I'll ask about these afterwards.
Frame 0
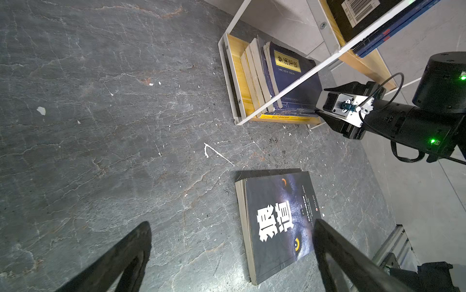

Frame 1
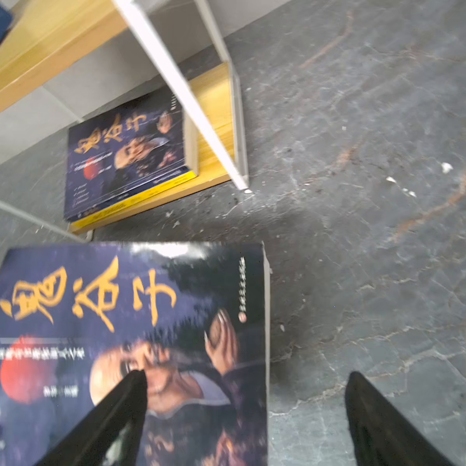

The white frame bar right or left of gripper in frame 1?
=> left
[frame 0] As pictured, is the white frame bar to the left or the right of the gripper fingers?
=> right
